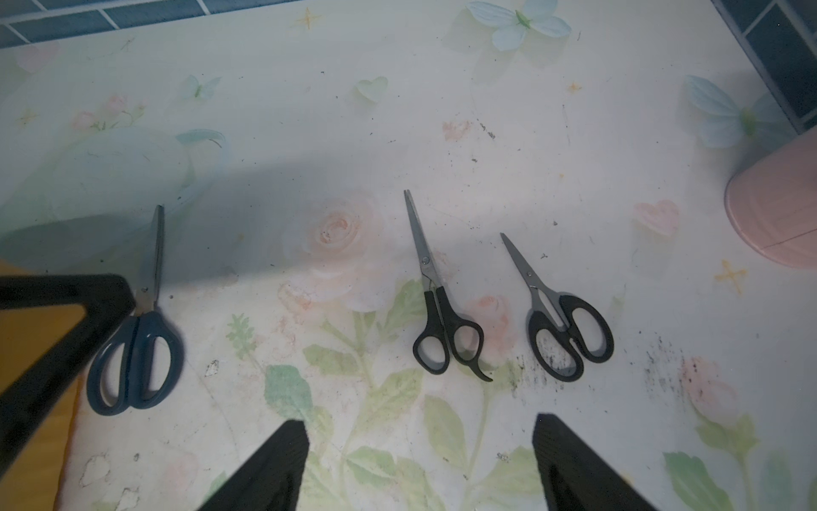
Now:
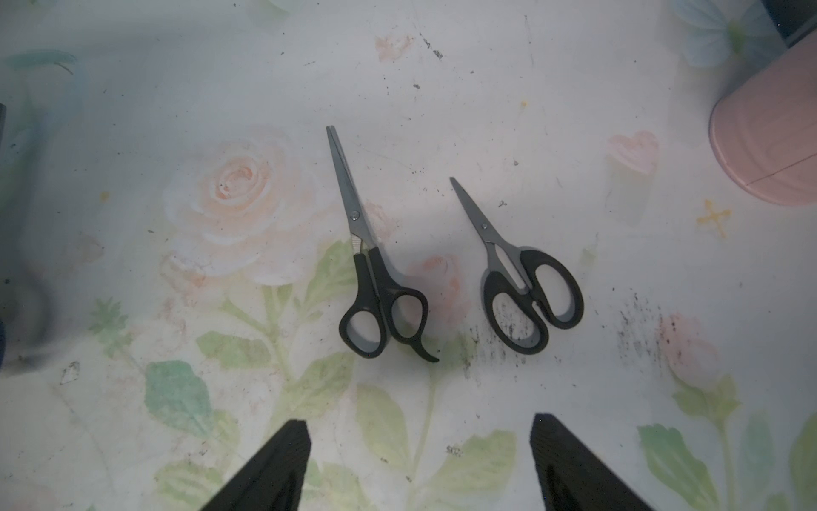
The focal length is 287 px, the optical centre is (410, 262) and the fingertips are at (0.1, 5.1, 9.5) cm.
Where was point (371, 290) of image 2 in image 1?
[438, 320]
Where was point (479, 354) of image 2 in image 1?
[525, 378]
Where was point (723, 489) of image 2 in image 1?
out of view
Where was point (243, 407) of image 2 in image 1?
[336, 406]
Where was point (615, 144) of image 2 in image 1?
[640, 211]
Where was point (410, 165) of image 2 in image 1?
[469, 222]
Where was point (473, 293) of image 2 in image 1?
[520, 327]
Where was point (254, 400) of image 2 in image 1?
[345, 401]
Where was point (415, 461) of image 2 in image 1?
[471, 463]
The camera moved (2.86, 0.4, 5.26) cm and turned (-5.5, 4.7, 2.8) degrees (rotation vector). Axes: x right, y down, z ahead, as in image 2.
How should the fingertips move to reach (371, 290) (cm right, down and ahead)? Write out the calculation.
In image 1: (438, 320)
Lens distortion: small
Corrected for the turn = (438, 320) rotated by (5.5, -4.7, -2.8) degrees = (416, 291)
Shift in x = 416 - 371 = 45 px
Pixels from centre = 416 - 410 = 6 px
Depth = (focal length · move right - pixels from centre · move ahead) / shift = (287 · 2.86 - 6 · 5.26) / 45 = (820.82 - 31.56) / 45 = 789.26 / 45 = 17.5 cm
Right of the camera = (x - centre x) · depth / focal length = (371 - 410) · 17.5 / 287 = -2.4 cm
Down from the camera = (y - centre y) · depth / focal length = (290 - 262) · 17.5 / 287 = 1.7 cm
From the fingertips = (right, down, depth) - fingertips = (-2.4, 1.7, 17.5) - (0.1, 5.1, 9.5) = (-2.5, -3.4, 8.0) cm
Between the fingers? no
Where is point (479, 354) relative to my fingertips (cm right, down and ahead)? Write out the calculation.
In image 1: (525, 378)
Lens distortion: small
Corrected for the turn = (525, 378) rotated by (5.5, -4.7, -2.8) degrees = (500, 339)
Shift in x = 500 - 479 = 21 px
Pixels from centre = 500 - 410 = 90 px
Depth = (focal length · move right - pixels from centre · move ahead) / shift = (287 · 2.86 - 90 · 5.26) / 21 = (820.82 - 473.4) / 21 = 347.42 / 21 = 16.5 cm
Right of the camera ≈ 4.0 cm
Down from the camera ≈ 4.9 cm
From the fingertips = (right, down, depth) - fingertips = (4.0, 4.9, 16.5) - (0.1, 5.1, 9.5) = (3.9, -0.2, 7.0) cm
Between the fingers? no
